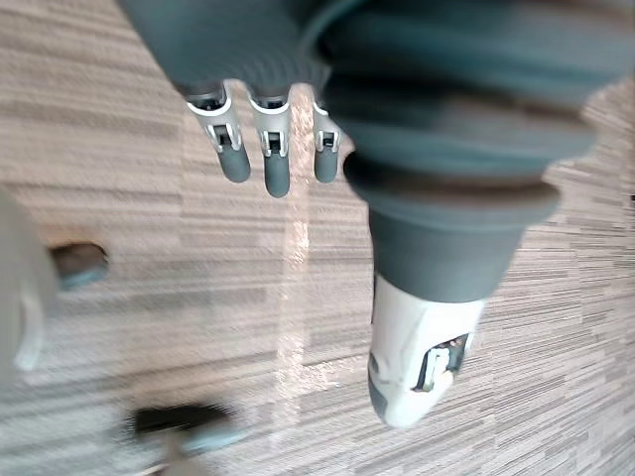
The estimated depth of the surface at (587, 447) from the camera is 121.2cm.
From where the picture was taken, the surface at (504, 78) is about 5.3cm away.
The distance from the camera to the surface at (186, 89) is 10.4cm.
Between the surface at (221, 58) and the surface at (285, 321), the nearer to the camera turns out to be the surface at (221, 58).
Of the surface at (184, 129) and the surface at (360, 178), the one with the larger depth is the surface at (184, 129).
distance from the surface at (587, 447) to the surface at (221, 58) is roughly 179.9cm
